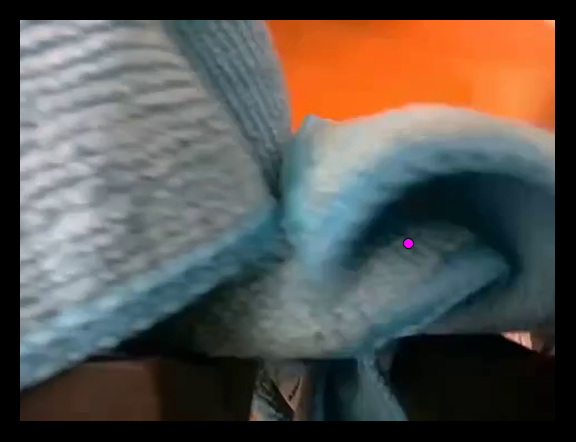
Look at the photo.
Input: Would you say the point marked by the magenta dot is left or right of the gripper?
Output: right
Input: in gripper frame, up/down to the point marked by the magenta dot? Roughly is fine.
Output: 3 cm up
